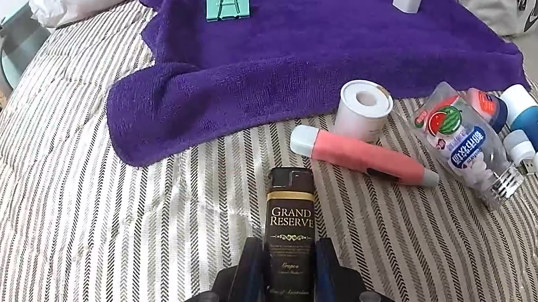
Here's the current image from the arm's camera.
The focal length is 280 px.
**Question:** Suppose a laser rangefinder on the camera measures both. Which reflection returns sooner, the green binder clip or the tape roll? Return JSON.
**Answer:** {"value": "the tape roll"}

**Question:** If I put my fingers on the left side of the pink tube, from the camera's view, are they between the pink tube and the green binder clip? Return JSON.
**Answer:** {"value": "yes"}

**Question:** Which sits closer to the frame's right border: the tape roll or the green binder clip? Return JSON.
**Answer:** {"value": "the tape roll"}

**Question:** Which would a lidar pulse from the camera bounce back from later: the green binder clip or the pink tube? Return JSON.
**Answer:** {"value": "the green binder clip"}

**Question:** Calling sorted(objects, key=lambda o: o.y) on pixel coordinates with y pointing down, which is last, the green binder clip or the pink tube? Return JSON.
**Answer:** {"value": "the pink tube"}

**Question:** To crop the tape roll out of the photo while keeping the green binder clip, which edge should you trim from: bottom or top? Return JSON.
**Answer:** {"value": "bottom"}

